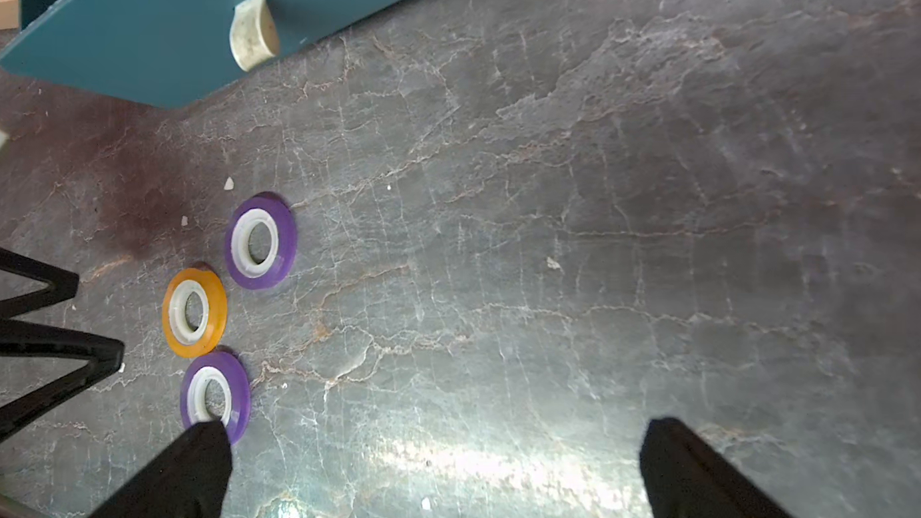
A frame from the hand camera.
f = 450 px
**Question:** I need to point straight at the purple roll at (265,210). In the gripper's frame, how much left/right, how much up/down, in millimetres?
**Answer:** The in-plane displacement from the gripper axis to the purple roll at (265,210) amounts to 103 millimetres left and 45 millimetres down.

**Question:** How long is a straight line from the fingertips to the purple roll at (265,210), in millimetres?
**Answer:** The fingertips are 213 millimetres from the purple roll at (265,210).

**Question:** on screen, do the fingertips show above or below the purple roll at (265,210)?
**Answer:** In the picture, the fingertips are below the purple roll at (265,210).

